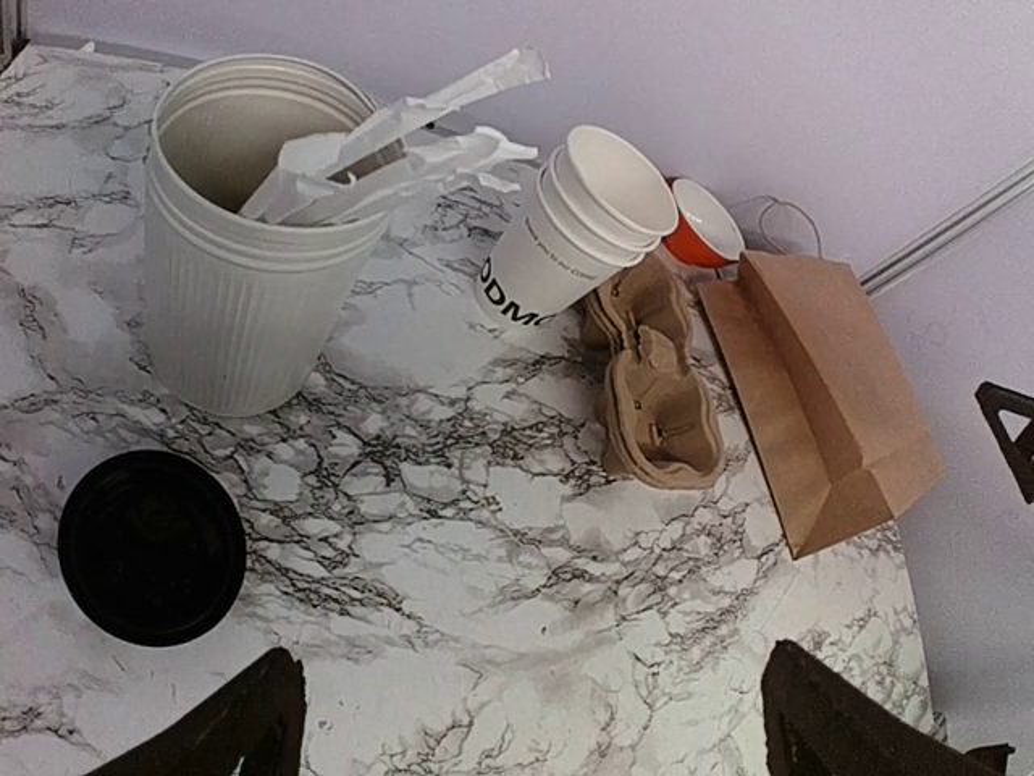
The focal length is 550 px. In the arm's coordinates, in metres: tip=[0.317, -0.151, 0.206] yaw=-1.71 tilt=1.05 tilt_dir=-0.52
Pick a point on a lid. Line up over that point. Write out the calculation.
Lid: pixel (152, 550)
Spot straight below the gripper: (320, 668)
Gap right in the picture ≈ -0.092 m
Gap up in the picture ≈ 0.042 m
Picture right, in the arm's axes = (cos(yaw), sin(yaw)) = (cos(-1.71), sin(-1.71)) = (-0.139, -0.990)
Picture up, in the arm's axes = (-sin(yaw), cos(yaw)) = (0.990, -0.139)
Move = gap right × picture right + gap up × picture up = -0.092 × (-0.139, -0.990) + 0.042 × (0.990, -0.139) = (0.054, 0.085) m
New position = tip + move = (0.317, -0.151) + (0.054, 0.085) = (0.371, -0.066) m
Distance to move = √(0.054² + 0.085²) = 0.101 m
Already lined up (within 0.02 m)? 0.101 ≥ 0.02, so no
